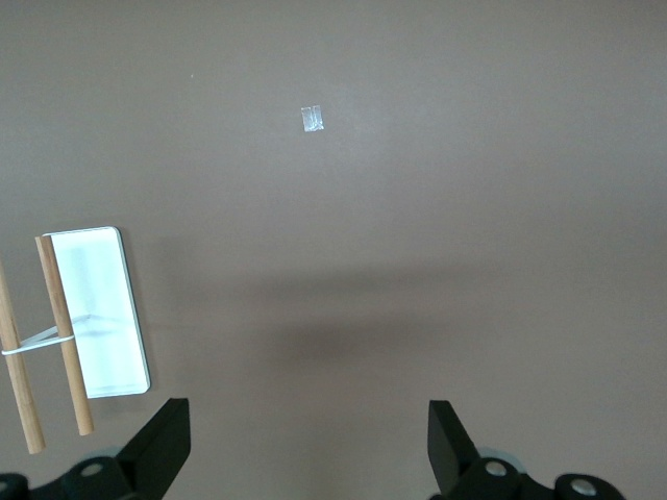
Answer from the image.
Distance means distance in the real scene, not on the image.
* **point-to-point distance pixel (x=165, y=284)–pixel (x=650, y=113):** 66.6 centimetres
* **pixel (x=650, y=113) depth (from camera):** 49.8 centimetres
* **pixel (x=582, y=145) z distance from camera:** 50.7 centimetres
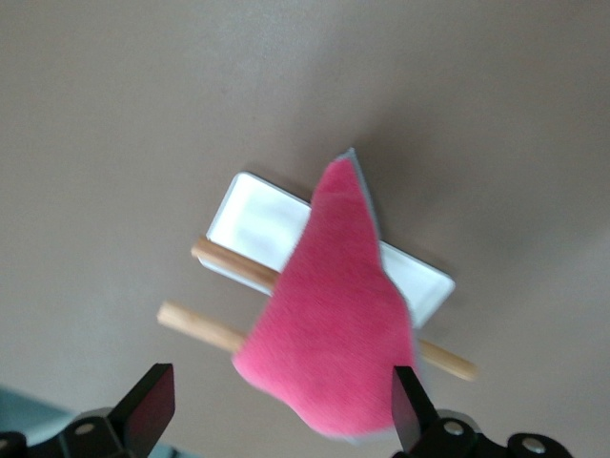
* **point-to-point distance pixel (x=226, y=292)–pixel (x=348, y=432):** 20.3 centimetres
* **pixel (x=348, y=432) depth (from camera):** 24.1 centimetres
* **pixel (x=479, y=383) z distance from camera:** 44.7 centimetres
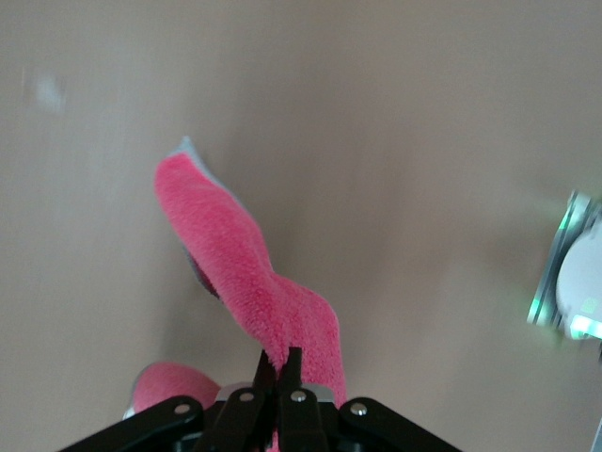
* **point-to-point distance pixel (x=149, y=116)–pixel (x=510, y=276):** 48.6 centimetres
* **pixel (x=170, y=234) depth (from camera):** 34.5 centimetres
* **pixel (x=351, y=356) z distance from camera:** 43.6 centimetres
